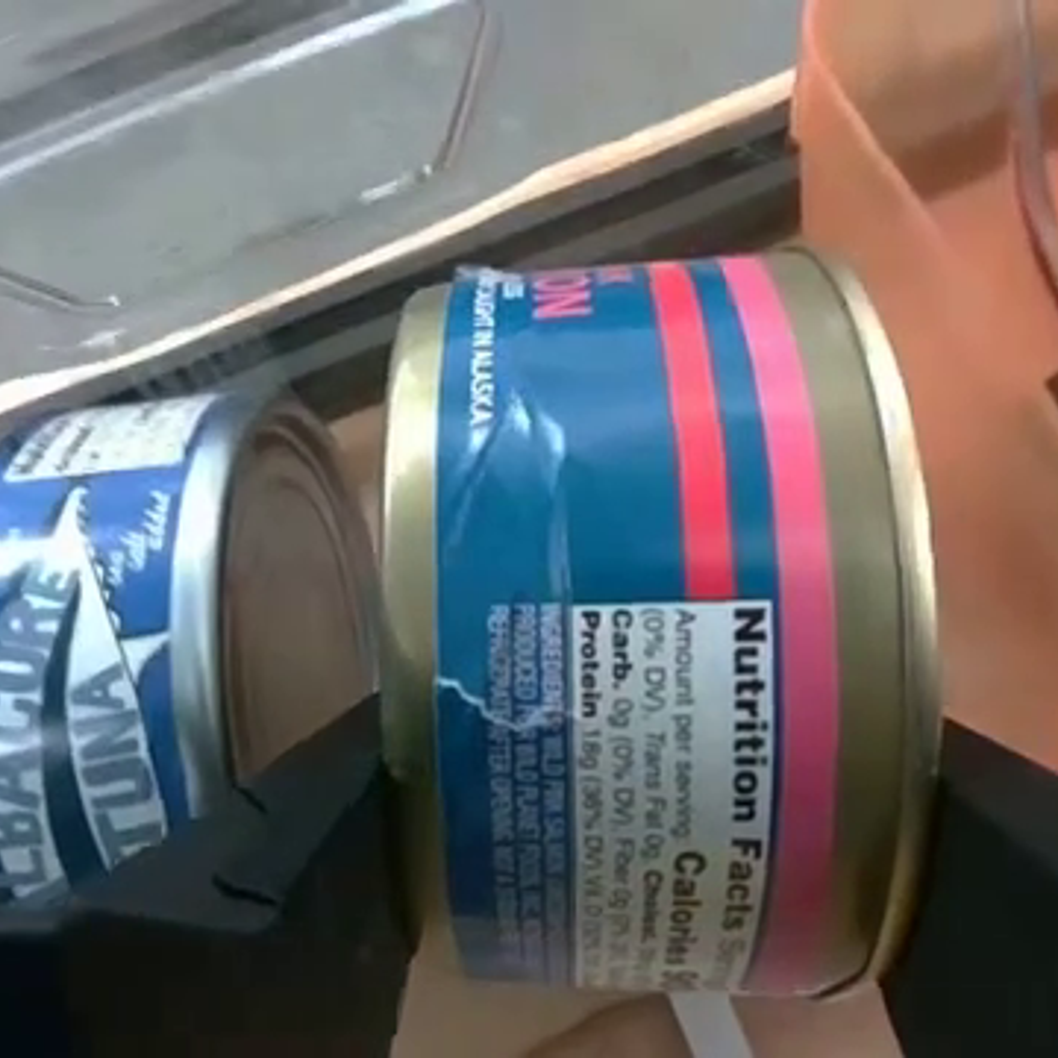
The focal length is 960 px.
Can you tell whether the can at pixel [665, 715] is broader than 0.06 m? no
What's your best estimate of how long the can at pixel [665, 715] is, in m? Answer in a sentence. The longest side of the can at pixel [665, 715] is approximately 0.069 m.
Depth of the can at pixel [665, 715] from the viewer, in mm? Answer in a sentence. The can at pixel [665, 715] lies at roughly 75 mm from the camera.
